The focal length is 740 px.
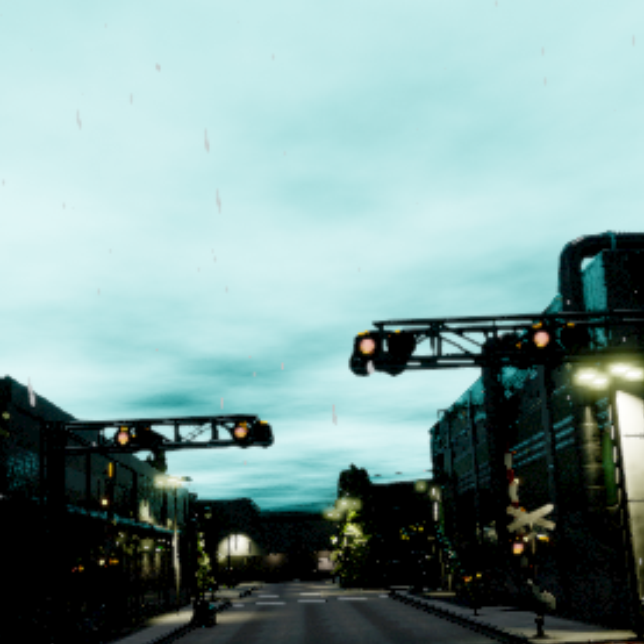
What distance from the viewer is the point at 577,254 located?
3144cm

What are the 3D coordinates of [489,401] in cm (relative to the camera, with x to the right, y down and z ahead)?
(984, 515, 4328)

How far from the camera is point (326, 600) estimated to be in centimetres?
6379

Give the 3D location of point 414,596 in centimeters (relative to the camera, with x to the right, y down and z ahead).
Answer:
(783, 2343, 5887)

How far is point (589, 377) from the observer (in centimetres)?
2832

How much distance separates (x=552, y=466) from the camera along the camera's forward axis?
35.8 meters

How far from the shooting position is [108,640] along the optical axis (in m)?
35.0

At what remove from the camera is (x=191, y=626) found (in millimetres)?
42983

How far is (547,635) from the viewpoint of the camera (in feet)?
86.5

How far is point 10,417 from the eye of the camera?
28141 mm

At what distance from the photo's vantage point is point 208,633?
38584 mm

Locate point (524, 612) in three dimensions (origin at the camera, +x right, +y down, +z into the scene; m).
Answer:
(10.98, 16.01, 37.86)
